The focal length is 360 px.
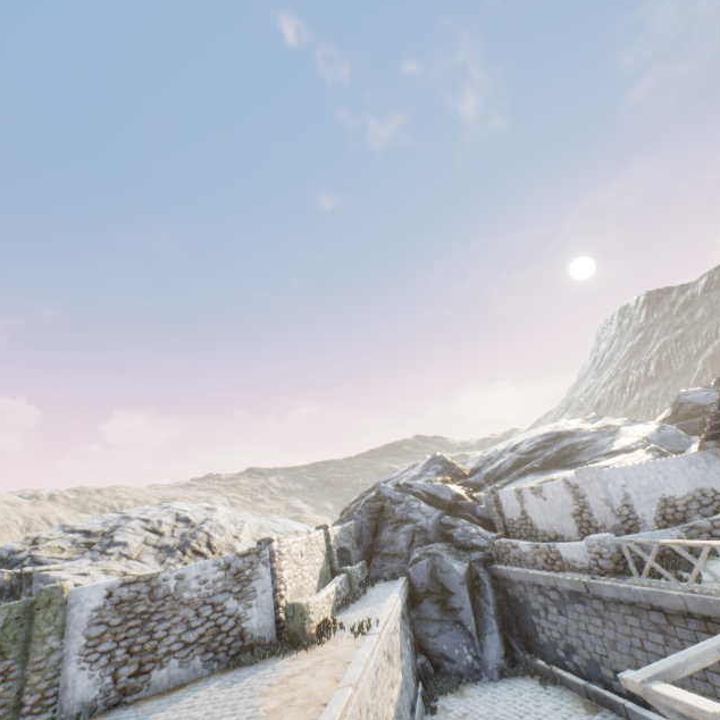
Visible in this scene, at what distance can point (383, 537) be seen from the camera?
20.3 m

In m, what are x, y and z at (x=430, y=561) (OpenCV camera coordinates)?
(3.34, 9.52, 17.02)

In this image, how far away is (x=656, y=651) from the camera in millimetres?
9438

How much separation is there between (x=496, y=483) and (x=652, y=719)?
662 inches

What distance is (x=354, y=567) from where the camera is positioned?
60.5 ft

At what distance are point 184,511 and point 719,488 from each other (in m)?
25.1

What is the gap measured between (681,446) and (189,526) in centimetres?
3005

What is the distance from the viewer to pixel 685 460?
12.9 m

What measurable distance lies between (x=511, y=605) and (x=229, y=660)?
1128 cm

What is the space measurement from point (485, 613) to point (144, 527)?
17238 millimetres

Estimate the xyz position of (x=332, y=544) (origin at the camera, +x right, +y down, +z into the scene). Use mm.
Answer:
(-1352, 9110, 17805)

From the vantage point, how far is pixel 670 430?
24124 millimetres

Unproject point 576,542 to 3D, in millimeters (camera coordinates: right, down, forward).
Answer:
(7343, 6219, 12272)

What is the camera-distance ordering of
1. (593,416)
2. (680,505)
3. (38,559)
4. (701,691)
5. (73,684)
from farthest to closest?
1. (593,416)
2. (38,559)
3. (680,505)
4. (73,684)
5. (701,691)

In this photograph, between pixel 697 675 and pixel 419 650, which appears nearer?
pixel 697 675

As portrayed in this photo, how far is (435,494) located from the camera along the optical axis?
2113 cm

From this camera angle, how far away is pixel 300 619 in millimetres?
11263

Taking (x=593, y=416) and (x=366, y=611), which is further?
(x=593, y=416)

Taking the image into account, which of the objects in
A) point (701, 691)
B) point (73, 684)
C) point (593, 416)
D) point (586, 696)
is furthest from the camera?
point (593, 416)

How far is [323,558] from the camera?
16805 millimetres

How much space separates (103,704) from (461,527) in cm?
1512

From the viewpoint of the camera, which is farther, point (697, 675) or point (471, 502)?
point (471, 502)

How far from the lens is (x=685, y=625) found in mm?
8832
